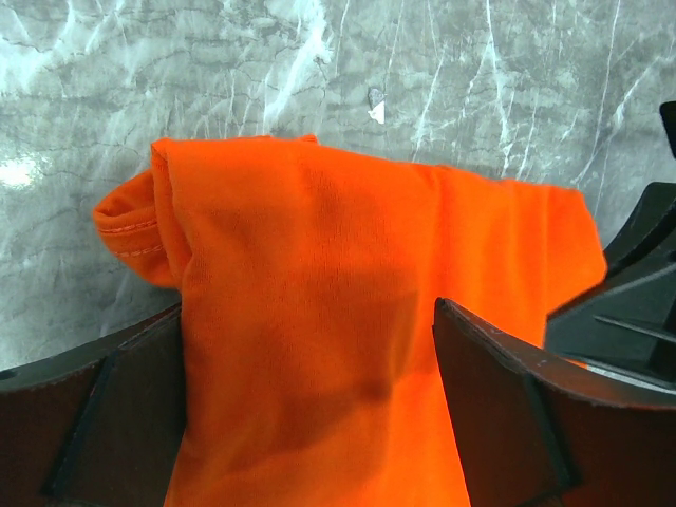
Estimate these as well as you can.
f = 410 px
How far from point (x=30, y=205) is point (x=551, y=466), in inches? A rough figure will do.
6 in.

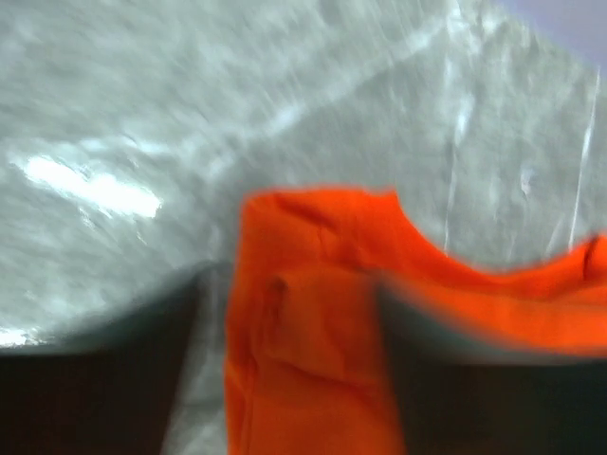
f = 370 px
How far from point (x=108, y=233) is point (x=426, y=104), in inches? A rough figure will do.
7 in.

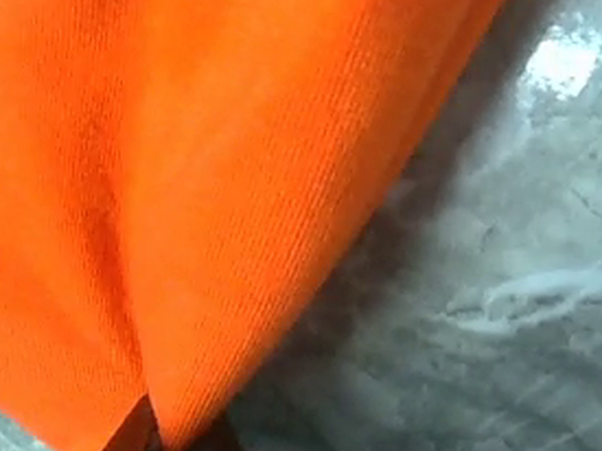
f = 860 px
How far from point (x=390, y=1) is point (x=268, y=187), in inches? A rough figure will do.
1 in.

